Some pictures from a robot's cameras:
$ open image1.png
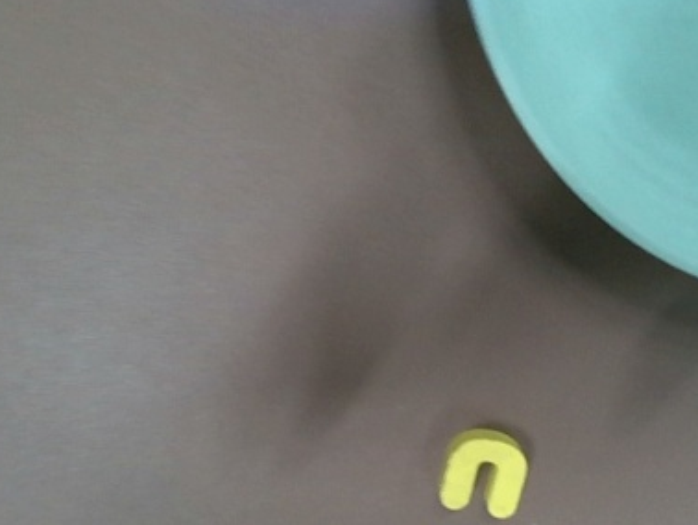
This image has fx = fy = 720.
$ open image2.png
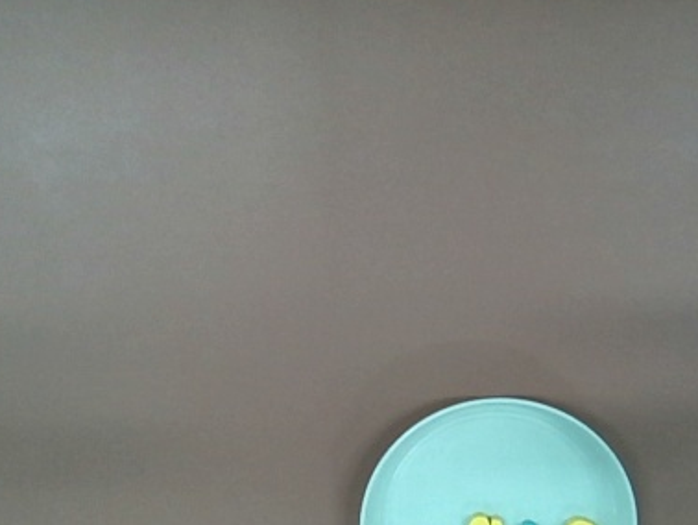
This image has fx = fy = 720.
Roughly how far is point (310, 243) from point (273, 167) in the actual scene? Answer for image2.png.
About 5.8 centimeters.
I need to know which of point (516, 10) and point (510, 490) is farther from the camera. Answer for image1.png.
Point (510, 490) lies farther out.
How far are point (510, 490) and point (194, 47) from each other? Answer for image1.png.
Somewhere around 15.2 centimeters.
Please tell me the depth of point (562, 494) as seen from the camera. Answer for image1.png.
Approximately 21.0 centimeters.
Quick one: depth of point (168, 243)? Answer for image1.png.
I'd say 20.4 centimeters.
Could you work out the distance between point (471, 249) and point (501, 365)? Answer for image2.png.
Straight line: 8.6 centimeters.
